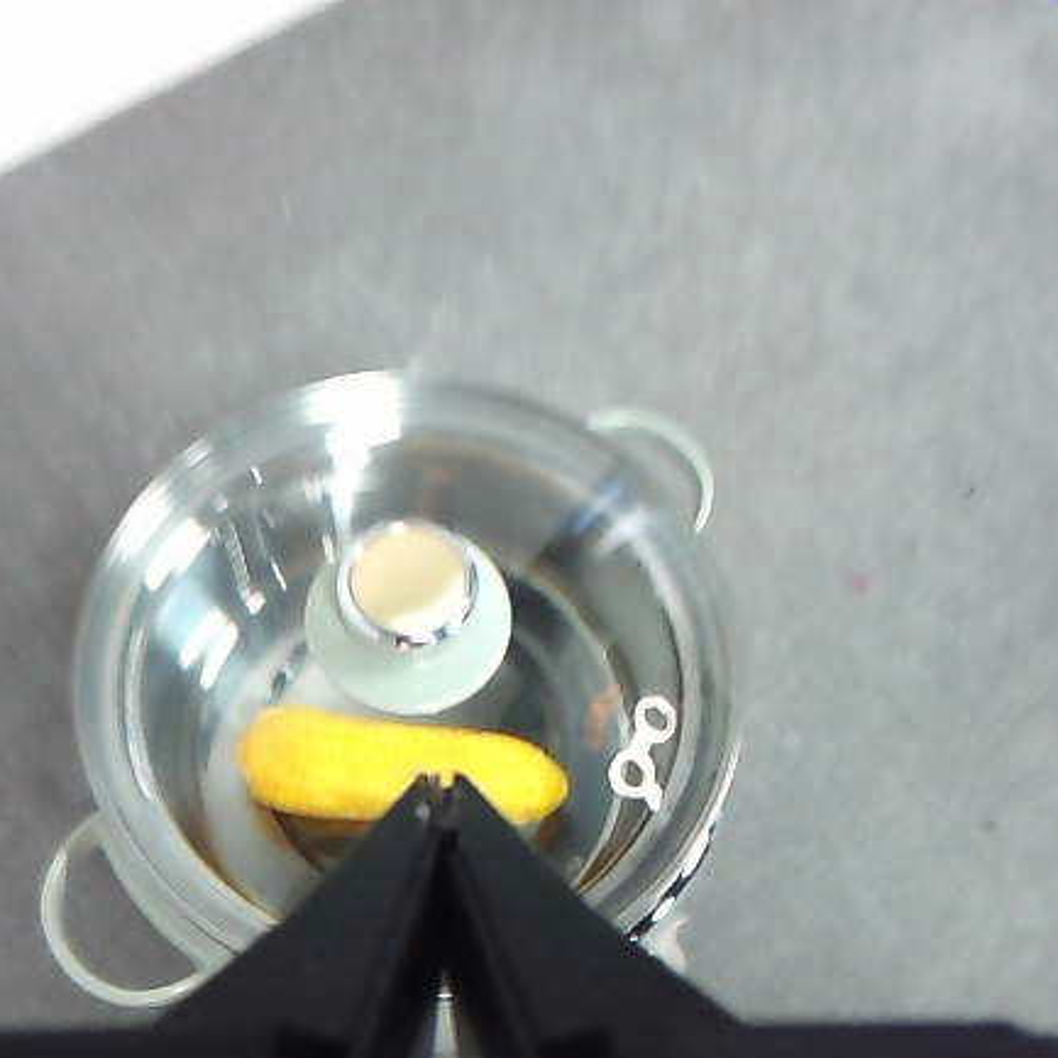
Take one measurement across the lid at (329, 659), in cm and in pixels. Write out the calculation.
True span ≈ 23.9 cm
Endpoints: (75, 672), (724, 639)
Apparent span = √((724 − 75)² + (672 − 639)²) = 650 px
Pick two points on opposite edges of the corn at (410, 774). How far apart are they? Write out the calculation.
True span ≈ 13.6 cm
Endpoints: (237, 752), (566, 795)
Apparent span = √((566 − 237)² + (795 − 752)²) = 332 px
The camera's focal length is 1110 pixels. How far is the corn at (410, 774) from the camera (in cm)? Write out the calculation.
Depth = focal length × true span ÷ apparent span = 1110 × 13.6 ÷ 332 = 45.5 cm
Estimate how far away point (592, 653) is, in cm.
50.5
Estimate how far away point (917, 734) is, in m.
0.547
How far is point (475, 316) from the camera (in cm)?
65.5
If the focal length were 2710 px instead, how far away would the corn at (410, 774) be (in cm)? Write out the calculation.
Depth = focal length × true span ÷ apparent span = 2710 × 13.6 ÷ 332 = 111.0 cm
